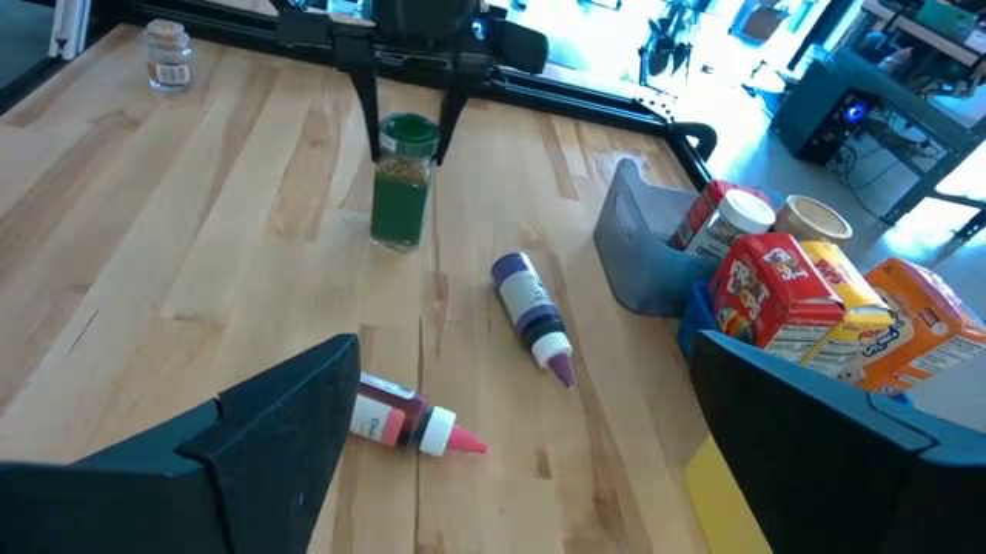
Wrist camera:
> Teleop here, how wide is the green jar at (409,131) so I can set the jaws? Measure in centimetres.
Close to 4.1 cm.
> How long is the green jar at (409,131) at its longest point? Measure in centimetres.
About 11.1 cm, I think.
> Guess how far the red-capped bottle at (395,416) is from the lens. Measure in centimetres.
Close to 28.9 cm.
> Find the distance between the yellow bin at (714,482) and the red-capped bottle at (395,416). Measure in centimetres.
Approximately 20.4 cm.
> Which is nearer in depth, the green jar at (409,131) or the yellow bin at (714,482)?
The closer one is the yellow bin.
